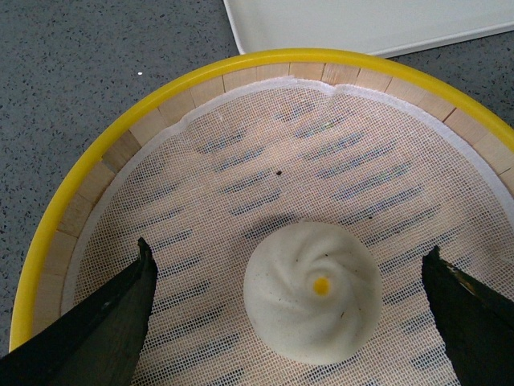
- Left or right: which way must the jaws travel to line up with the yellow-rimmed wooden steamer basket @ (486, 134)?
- Pretty sure it's right.
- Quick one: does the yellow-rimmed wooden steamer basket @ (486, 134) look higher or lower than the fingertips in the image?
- In the image, the yellow-rimmed wooden steamer basket @ (486, 134) appears higher than the fingertips.
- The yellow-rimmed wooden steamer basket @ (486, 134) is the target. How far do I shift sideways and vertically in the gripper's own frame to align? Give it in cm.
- The gripper should go 9.4 cm right and 2.3 cm up.
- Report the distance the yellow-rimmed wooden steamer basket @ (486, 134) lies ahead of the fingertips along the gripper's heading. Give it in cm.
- Roughly 6.0 cm.
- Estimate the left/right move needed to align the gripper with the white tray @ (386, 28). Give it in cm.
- Close to 9.1 cm right.
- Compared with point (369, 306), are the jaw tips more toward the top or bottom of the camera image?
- The jaw tips are nearer the top of the camera image than point (369, 306).
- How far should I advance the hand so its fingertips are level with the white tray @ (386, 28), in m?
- Approx. 0.199 m.
